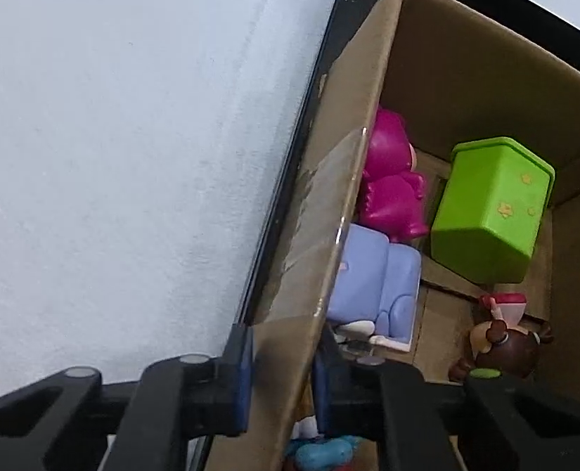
If you measured from the camera, how much farther would the spot at 213,170 be than the spot at 88,379? Give it in mm. Reply in plain English.
Answer: How much farther the spot at 213,170 is than the spot at 88,379 from the camera: 135 millimetres.
Please tell me the depth of the spot at 549,140 as seen from the camera. Give it in mm. Reply in plain English.
Answer: The estimated depth of the spot at 549,140 from the camera is 216 millimetres.
In terms of distance to the camera, which is greater: the spot at 57,458 or the spot at 400,46? Reply in plain English.
Answer: Of the spot at 57,458 and the spot at 400,46, the one farther from the camera is the spot at 400,46.
What's the range from the camera to the spot at 121,46? Give it in mm. Reply in plain English.
Answer: As far as I can tell, the spot at 121,46 is 235 millimetres from the camera.
Where along the depth axis is the spot at 188,136, counting from the camera? Give it in mm. Reply in plain English.
Answer: The spot at 188,136 sits 230 millimetres from the camera.
Estimate, in the real 3D scene, the distance from the spot at 549,140 to the spot at 88,379. Give it in mm. Reply in plain English.
Answer: The spot at 549,140 and the spot at 88,379 sit about 211 millimetres from each other.
Estimate the true distance between the spot at 188,136 and the spot at 121,46. Give it in mm. Reply in plain English.
Answer: As the crow flies, the spot at 188,136 to the spot at 121,46 is 61 millimetres.
